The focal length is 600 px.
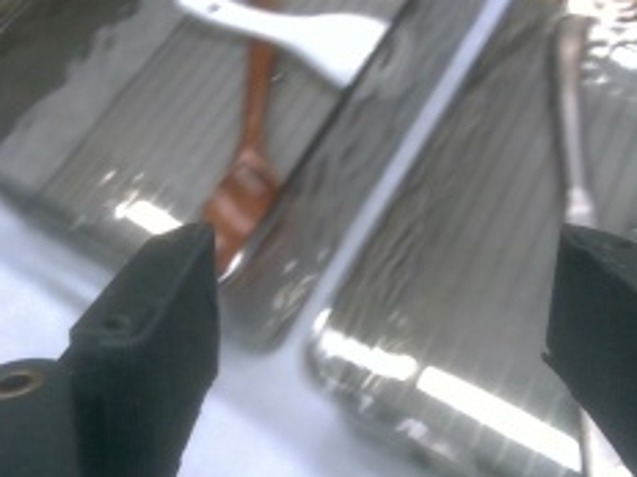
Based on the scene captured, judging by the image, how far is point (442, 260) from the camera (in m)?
0.252

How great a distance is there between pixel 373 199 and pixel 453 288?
0.054m

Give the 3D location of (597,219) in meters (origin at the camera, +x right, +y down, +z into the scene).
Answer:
(0.119, -0.008, 0.252)

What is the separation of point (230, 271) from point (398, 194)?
57 mm

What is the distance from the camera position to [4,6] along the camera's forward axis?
0.927ft

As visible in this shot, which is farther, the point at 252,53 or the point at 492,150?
the point at 252,53

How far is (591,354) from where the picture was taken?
9.0 cm

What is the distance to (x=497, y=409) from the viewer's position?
8.83 inches

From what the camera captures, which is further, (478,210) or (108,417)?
(478,210)

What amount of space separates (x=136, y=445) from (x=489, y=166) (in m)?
0.230

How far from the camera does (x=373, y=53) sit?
0.210 meters

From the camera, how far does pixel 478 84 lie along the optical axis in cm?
22.3

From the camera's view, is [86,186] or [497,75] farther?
[86,186]

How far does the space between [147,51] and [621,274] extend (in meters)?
0.297

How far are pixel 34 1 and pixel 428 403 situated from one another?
0.864 feet

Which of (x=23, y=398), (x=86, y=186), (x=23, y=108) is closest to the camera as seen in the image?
(x=23, y=398)

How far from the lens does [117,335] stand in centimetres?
6.8

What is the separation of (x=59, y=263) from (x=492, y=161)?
0.671ft

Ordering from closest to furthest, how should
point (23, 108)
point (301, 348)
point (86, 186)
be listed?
1. point (301, 348)
2. point (23, 108)
3. point (86, 186)

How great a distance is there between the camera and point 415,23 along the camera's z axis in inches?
9.05

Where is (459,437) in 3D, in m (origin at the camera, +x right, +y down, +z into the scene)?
(0.052, 0.073, 0.222)

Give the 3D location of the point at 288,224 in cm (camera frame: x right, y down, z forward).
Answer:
(-1.0, -0.5, 20.1)

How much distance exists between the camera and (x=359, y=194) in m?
0.259
